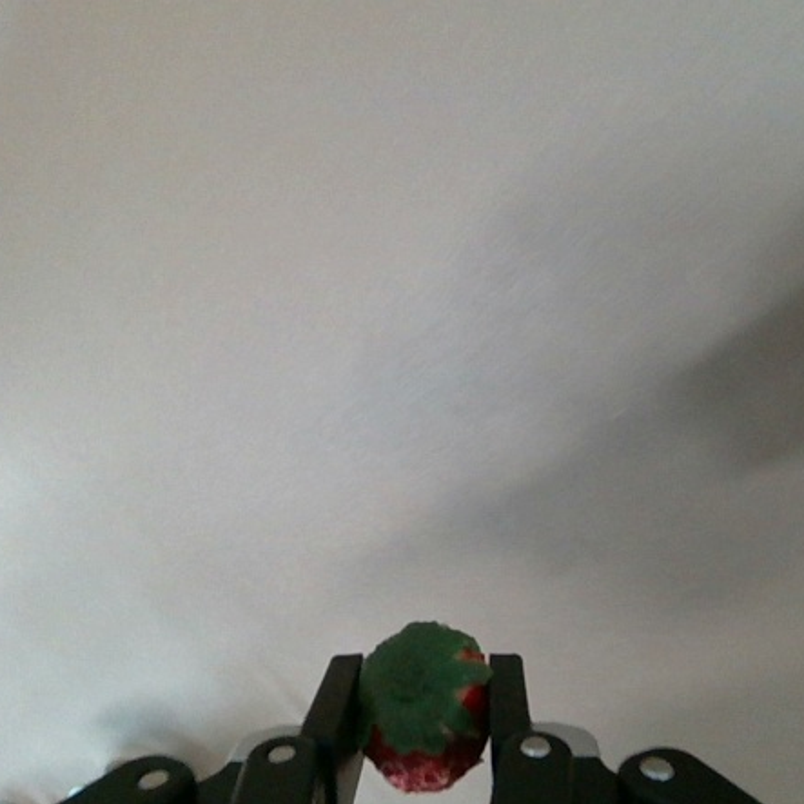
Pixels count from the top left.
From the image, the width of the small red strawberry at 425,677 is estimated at 1 in.
